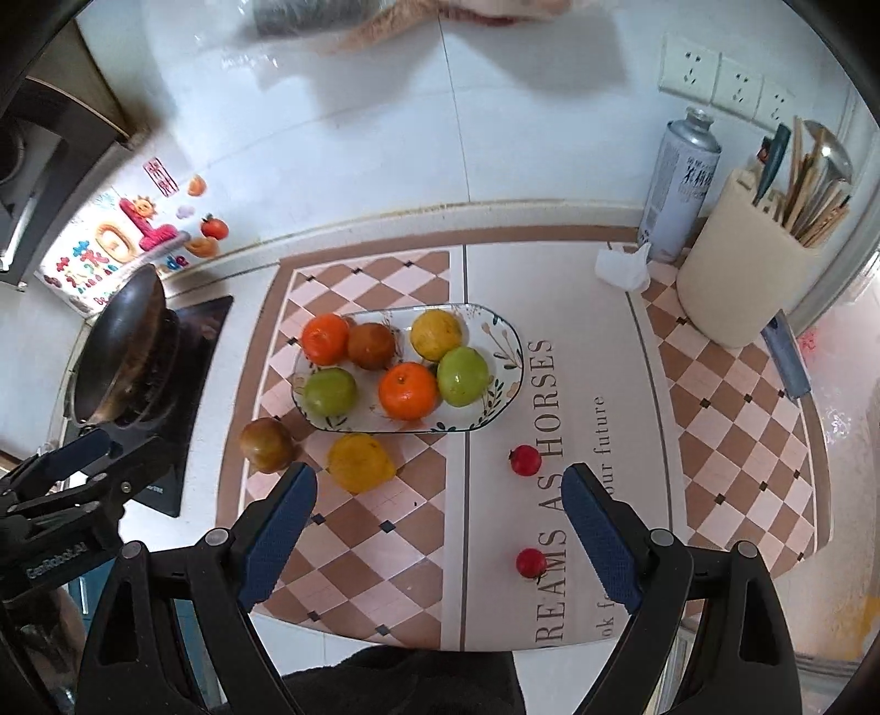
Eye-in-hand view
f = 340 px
Question: Which side of the image would the small red fruit at [523, 457] move toward on its way to the yellow lemon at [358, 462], the left or the right? Return JSON.
Answer: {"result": "left"}

Question: If the yellow lemon is your reference, is the plate at [487, 331] up or down in this image? Return JSON.
Answer: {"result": "up"}

Question: Is the rounder green fruit at [462, 373] narrow enough for the robot's fingers, which open to 3.1cm? Return JSON.
Answer: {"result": false}

Question: The small red fruit at [523, 457] remains still. In the picture, must the plate at [487, 331] travel down or up to get to it? Return JSON.
Answer: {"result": "down"}

